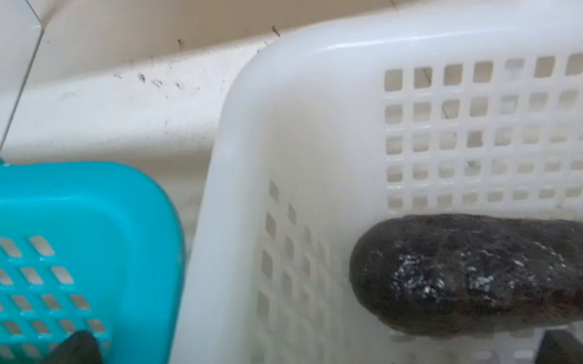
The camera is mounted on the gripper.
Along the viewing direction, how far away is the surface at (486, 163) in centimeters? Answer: 16.9 centimetres
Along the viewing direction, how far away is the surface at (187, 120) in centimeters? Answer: 27.9 centimetres
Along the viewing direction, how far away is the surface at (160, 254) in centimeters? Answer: 11.5 centimetres
